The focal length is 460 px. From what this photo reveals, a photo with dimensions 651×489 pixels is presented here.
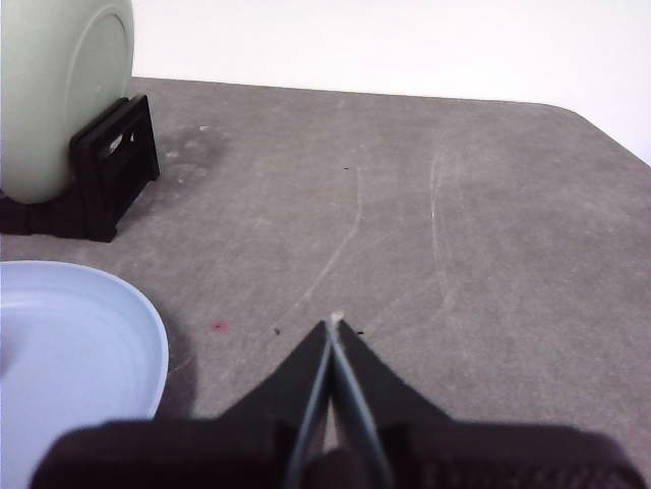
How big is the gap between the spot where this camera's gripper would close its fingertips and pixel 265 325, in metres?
0.165

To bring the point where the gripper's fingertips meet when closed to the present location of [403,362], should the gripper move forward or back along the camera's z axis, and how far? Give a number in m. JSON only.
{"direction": "forward", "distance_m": 0.140}

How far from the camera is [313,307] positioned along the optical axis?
0.308m

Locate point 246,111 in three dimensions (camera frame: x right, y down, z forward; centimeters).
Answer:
(-11.6, -17.5, 61.1)

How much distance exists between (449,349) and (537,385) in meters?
0.052

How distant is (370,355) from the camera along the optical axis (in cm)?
10.5

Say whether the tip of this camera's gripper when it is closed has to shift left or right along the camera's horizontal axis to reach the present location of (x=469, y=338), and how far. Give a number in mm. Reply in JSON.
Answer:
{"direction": "right", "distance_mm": 87}

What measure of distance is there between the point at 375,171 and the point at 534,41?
384 millimetres

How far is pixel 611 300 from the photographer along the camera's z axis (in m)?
0.338

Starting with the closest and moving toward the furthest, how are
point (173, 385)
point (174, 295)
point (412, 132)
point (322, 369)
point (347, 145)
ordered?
point (322, 369)
point (173, 385)
point (174, 295)
point (347, 145)
point (412, 132)

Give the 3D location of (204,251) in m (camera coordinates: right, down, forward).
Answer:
(-0.098, 0.006, 0.351)

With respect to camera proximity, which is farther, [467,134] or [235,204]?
[467,134]

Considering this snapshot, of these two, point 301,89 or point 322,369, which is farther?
point 301,89

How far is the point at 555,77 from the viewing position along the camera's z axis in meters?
0.709

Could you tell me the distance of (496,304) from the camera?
324mm

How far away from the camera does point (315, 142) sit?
1.793 feet

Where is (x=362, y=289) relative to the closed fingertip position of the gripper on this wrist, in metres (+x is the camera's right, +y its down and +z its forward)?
(0.021, 0.008, 0.193)

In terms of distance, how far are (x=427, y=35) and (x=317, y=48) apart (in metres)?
0.163

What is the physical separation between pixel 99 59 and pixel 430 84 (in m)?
0.515

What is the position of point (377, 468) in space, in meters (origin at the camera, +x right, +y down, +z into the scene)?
(0.007, 0.036, 0.073)

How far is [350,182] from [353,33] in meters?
0.325

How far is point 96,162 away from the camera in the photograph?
322 mm

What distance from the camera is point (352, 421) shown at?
0.307 feet

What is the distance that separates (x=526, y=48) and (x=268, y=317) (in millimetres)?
610

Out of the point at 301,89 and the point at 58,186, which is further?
the point at 301,89

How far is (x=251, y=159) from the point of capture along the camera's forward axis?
19.37 inches

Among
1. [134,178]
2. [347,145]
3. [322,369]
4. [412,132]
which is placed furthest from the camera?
[412,132]
